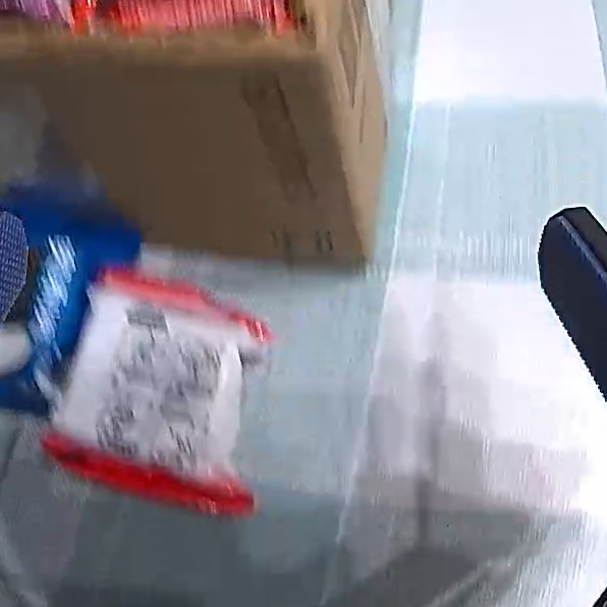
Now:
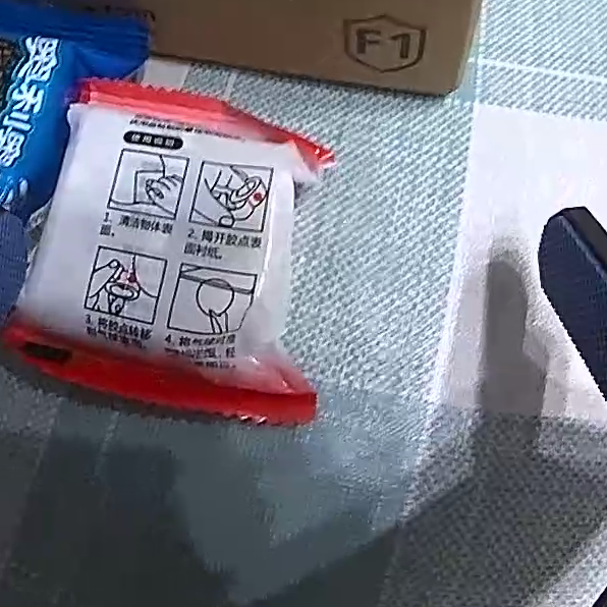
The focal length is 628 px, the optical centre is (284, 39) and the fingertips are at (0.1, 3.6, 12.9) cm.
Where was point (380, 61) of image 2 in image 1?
[305, 251]
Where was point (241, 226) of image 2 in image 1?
[201, 382]
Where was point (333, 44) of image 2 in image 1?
[269, 242]
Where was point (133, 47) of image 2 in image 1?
[129, 236]
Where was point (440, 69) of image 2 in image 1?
[351, 254]
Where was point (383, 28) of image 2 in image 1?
[299, 232]
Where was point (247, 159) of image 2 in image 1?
[208, 336]
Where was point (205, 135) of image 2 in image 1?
[180, 317]
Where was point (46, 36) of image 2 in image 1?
[62, 233]
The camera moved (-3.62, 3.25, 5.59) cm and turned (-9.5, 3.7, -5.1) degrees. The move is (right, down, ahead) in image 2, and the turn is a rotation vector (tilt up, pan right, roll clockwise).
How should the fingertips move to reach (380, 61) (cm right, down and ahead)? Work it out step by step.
Match in image 1: (305, 251)
Lens distortion: small
Without the rotation = (305, 251) rotated by (9.5, -3.7, 5.1) degrees = (251, 140)
Disparity in x = 251 - 380 = -129 px
Pixels from centre = 251 - 284 = -33 px
Depth = (focal length * move right - pixels from centre * move ahead) / disparity = (628 * (-3.62) - (-33) * 5.59) / (-129) = (-2273.36 - (-184.47)) / (-129) = -2088.89 / (-129) = 16.2 cm
Right of the camera = (x - centre x) * depth / focal length = (380 - 284) * 16.2 / 628 = 2.5 cm
Down from the camera = (y - centre y) * depth / focal length = (61 - 39) * 16.2 / 628 = 0.6 cm
From the fingertips = (right, down, depth) - fingertips = (2.5, 0.6, 16.2) - (0.1, 3.6, 12.9) = (2.4, -3.0, 3.3) cm
Between the fingers? no
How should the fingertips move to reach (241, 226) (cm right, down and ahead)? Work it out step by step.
Match in image 1: (201, 382)
Lens distortion: too large to triangulate
Estimated depth: about 12.9 cm
Right of the camera: about -0.9 cm
Down from the camera: about 4.0 cm
From the fingertips = (right, down, depth) - fingertips = (-0.9, 4.0, 12.9) - (0.1, 3.6, 12.9) = (-1.0, 0.4, 0.0) cm
Between the fingers? yes
